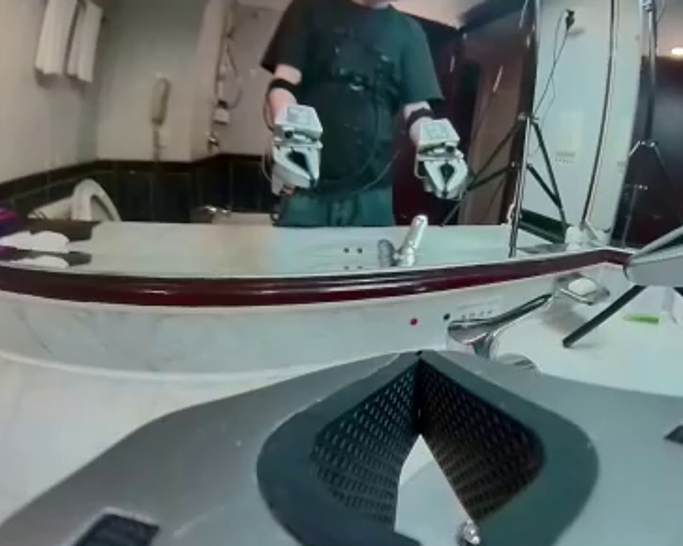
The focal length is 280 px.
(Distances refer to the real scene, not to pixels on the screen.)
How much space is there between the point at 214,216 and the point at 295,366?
72.23 inches

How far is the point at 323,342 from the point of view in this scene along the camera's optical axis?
1.202ft

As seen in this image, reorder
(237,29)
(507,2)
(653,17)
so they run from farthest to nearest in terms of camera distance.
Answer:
(237,29)
(507,2)
(653,17)

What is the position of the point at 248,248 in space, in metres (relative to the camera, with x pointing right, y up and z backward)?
(-0.239, 0.057, -0.741)

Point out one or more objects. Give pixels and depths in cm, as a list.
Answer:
- faucet [496, 323]: 26.8 cm

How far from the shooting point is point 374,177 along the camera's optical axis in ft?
2.807

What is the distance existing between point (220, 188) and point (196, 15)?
120.7 centimetres

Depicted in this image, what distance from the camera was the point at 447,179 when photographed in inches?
22.94

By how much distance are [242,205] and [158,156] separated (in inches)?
32.24

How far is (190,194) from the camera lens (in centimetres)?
164.1

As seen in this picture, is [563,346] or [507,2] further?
[507,2]

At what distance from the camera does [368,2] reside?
2.003 feet

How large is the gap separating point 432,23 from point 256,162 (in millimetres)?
1645

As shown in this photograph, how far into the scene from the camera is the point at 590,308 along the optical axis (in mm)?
469

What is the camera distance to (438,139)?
0.594 m

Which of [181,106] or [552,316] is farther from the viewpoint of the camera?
[181,106]

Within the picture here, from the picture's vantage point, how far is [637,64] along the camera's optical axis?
15.52 inches

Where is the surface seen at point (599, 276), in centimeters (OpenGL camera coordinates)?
(55.3, -3.8, -46.2)
